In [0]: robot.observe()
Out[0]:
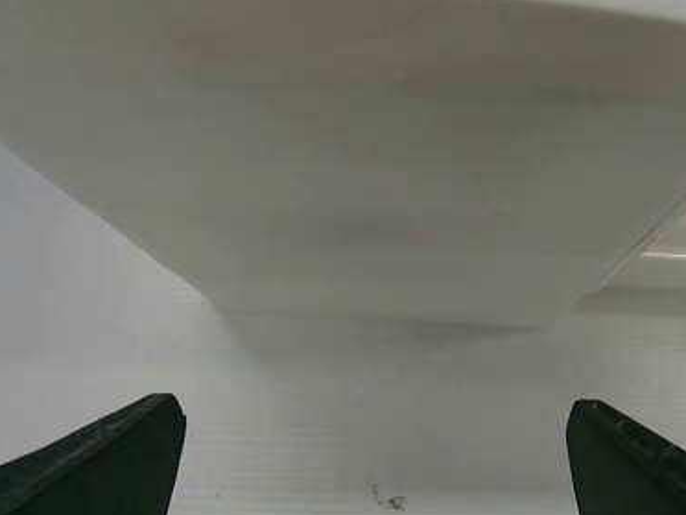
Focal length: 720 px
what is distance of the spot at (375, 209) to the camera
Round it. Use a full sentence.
In camera coordinates, the spot at (375, 209) has a depth of 19 cm.
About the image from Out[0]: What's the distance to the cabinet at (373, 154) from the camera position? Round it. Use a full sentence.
The camera sees the cabinet at (373, 154) at a depth of 16 cm.
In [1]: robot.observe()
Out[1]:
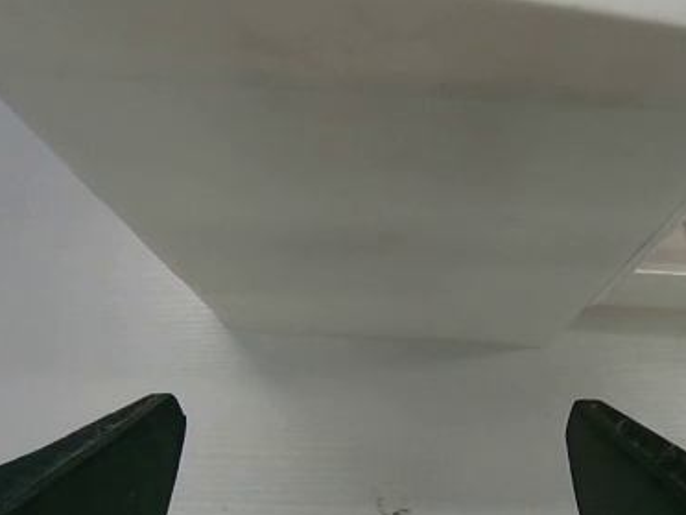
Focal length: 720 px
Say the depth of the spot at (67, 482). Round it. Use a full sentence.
In this image, the depth of the spot at (67, 482) is roughly 10 cm.
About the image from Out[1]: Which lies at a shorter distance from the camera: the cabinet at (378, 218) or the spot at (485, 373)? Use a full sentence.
Between the spot at (485, 373) and the cabinet at (378, 218), the nearer to the camera turns out to be the cabinet at (378, 218).
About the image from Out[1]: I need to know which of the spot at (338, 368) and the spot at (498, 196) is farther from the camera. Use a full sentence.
Comparing the spot at (498, 196) and the spot at (338, 368), the more distant object is the spot at (338, 368).
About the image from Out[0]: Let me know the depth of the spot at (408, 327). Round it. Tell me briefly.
The depth of the spot at (408, 327) is 35 cm.
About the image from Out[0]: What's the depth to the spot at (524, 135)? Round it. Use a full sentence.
Measured from the camera, the spot at (524, 135) is 14 cm away.
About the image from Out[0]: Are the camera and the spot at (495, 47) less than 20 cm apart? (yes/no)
yes
